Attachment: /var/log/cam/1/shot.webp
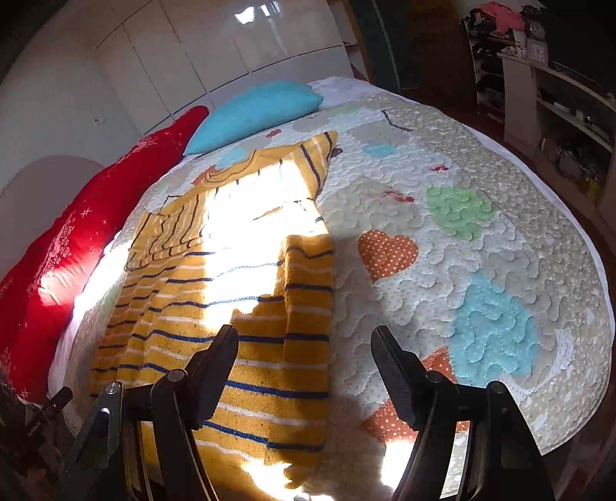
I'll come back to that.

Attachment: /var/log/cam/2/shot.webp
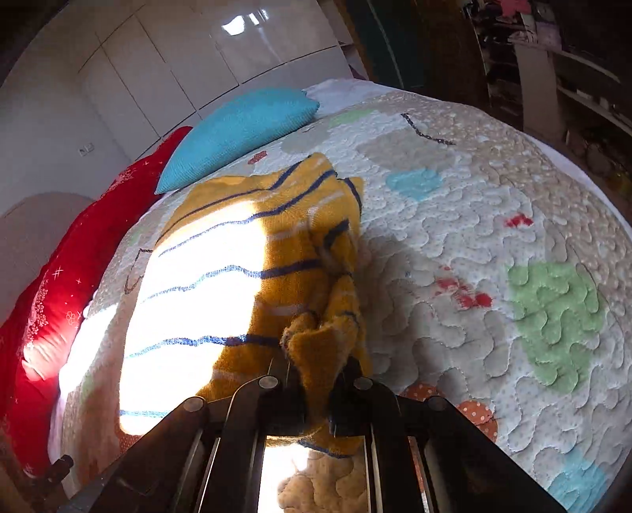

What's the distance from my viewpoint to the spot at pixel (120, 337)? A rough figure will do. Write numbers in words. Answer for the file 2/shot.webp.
twenty-seven centimetres

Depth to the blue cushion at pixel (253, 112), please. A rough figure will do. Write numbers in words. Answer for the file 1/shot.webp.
fifty-four centimetres

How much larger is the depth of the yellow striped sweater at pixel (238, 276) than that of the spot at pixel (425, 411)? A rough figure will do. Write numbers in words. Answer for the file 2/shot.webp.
seven centimetres

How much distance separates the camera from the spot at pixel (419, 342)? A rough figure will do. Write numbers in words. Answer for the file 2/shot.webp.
twelve centimetres

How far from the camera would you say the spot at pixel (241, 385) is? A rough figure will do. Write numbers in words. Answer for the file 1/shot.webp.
sixteen centimetres

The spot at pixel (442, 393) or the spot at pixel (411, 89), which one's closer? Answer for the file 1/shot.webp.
the spot at pixel (442, 393)

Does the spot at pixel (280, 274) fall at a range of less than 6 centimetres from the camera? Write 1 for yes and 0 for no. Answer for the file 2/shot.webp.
0

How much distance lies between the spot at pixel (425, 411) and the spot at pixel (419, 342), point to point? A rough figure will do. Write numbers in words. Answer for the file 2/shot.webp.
seven centimetres

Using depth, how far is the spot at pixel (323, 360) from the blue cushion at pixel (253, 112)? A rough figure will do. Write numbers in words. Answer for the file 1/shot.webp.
sixty-four centimetres

